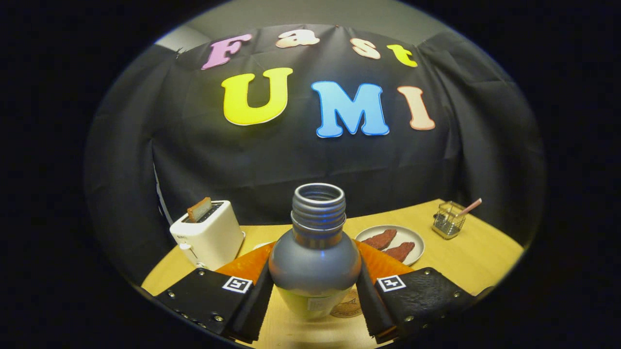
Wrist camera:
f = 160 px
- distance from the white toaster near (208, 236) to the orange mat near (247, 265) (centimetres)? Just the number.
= 26.6
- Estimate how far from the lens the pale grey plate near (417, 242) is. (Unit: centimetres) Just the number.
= 33.4
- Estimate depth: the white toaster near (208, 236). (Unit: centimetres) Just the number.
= 27.4
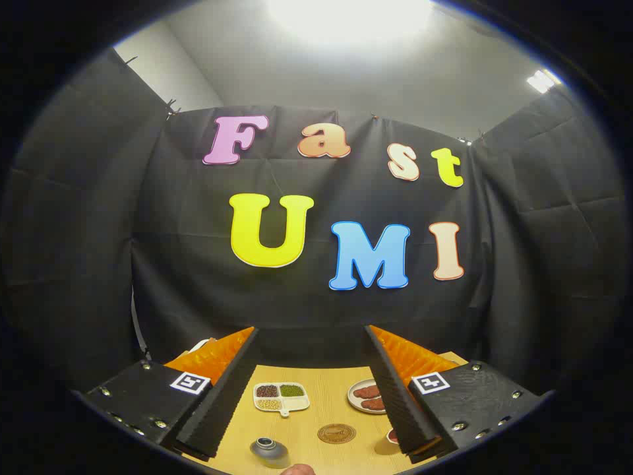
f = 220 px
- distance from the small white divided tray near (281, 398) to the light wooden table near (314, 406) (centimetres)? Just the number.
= 10.0
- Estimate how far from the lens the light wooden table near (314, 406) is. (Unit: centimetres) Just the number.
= 42.5
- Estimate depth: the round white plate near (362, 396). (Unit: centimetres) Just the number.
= 45.1
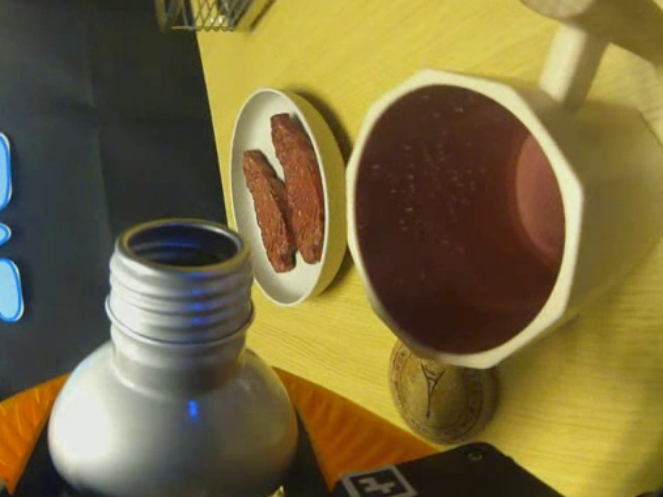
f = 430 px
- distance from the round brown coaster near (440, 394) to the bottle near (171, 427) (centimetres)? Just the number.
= 17.6
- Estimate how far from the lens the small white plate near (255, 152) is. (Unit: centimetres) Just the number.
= 40.0
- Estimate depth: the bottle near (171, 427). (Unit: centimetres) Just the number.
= 8.5
